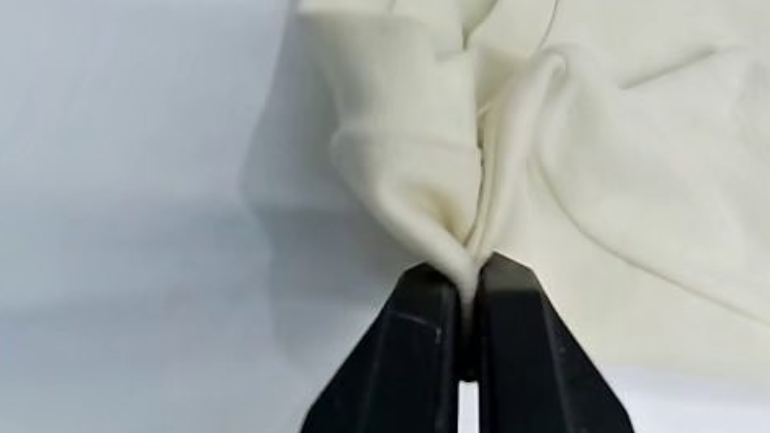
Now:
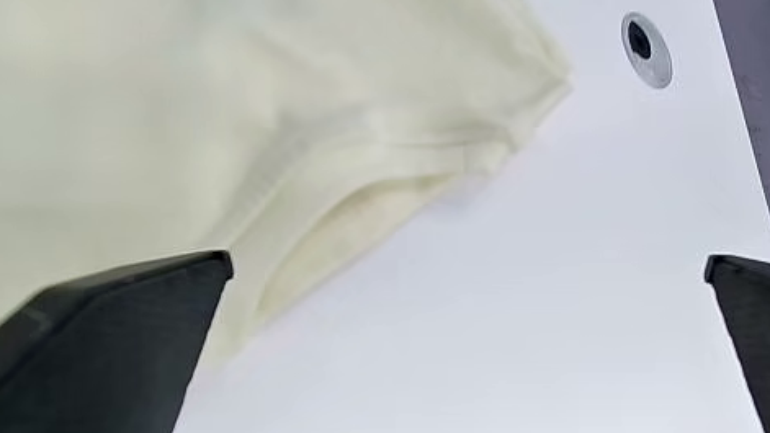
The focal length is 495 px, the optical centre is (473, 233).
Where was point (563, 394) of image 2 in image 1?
out of view
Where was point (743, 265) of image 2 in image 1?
on the gripper
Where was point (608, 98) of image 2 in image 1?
out of view
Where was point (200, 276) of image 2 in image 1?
on the gripper
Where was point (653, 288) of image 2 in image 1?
out of view
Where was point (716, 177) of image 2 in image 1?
out of view
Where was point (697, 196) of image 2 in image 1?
out of view
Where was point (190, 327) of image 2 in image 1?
on the gripper
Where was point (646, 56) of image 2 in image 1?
out of view
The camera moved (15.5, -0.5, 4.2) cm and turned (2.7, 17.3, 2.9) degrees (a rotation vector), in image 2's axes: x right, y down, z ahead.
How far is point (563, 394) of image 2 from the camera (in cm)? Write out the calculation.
Same point in image 1: out of view, so can't triangulate
Depth by eye ≈ 23.0 cm
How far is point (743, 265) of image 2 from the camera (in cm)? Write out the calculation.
Same point in image 1: it moves with the camera, so can't triangulate
Depth by eye ≈ 9.0 cm
